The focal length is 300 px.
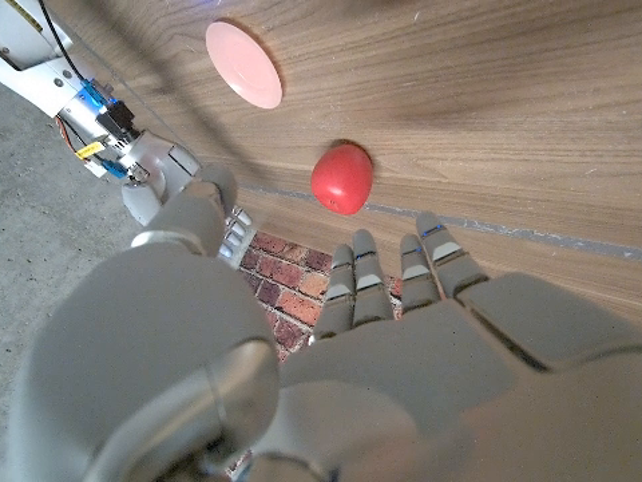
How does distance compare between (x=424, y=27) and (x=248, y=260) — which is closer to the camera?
(x=424, y=27)

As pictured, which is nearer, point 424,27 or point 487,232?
point 424,27

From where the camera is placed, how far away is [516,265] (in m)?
0.397

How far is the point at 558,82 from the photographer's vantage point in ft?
0.664

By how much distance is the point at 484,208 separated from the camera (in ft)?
1.115

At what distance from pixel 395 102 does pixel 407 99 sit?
0.013 metres

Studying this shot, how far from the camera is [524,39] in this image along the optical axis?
0.194 meters

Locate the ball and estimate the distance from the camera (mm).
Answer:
(343, 177), 344 mm

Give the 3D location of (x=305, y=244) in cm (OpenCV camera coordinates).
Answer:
(-4.3, 0.9, 83.1)

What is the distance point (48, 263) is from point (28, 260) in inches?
1.37

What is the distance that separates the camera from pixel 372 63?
0.265 m

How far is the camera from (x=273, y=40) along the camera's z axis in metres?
0.303

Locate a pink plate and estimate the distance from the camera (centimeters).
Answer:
(244, 63), 34.2 centimeters

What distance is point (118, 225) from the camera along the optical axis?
801 mm

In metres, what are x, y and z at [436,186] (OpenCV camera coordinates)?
(0.137, -0.059, 0.352)

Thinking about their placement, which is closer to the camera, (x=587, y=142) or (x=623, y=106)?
(x=623, y=106)

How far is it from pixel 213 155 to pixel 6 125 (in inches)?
17.15

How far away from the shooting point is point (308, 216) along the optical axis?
0.651 metres

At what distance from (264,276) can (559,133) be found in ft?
2.663
